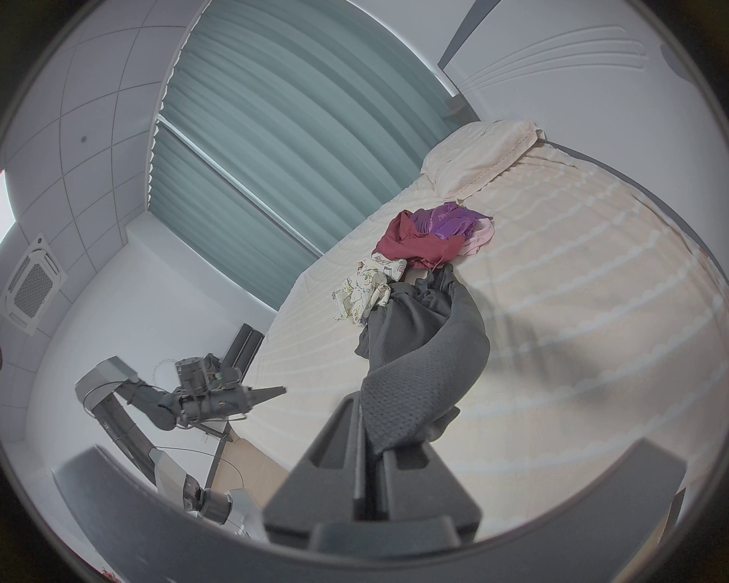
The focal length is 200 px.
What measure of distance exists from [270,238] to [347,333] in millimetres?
1893

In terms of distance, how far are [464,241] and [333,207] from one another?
4.971 feet

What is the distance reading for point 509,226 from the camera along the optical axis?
0.381 meters

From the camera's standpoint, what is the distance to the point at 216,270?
2559mm

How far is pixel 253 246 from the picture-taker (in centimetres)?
217.7

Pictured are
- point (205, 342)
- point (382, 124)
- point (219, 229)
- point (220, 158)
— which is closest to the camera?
point (382, 124)

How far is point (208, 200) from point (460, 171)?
2501mm

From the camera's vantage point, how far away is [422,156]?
127.4 cm

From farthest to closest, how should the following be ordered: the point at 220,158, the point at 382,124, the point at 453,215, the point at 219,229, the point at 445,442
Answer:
the point at 219,229 > the point at 220,158 > the point at 382,124 > the point at 453,215 > the point at 445,442

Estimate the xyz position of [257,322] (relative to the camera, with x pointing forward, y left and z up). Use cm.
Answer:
(278.1, 163.2, -47.8)

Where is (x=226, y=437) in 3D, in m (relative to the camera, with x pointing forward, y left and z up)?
(1.829, 1.752, -1.858)

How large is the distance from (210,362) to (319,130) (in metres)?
2.764

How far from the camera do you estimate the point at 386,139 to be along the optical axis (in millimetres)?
1220

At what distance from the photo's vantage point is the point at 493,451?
179 mm

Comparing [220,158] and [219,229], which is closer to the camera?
[220,158]

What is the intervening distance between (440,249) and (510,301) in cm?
19.7

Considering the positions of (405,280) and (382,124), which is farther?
(382,124)

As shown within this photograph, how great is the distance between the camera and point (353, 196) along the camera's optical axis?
1.592 meters

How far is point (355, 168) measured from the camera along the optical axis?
141.2 cm

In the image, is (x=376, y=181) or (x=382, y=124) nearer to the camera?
(x=382, y=124)

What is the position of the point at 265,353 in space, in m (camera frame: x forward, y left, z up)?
(1.232, 0.678, -0.428)

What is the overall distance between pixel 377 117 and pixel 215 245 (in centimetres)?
246.0

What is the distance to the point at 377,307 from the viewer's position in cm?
48.6
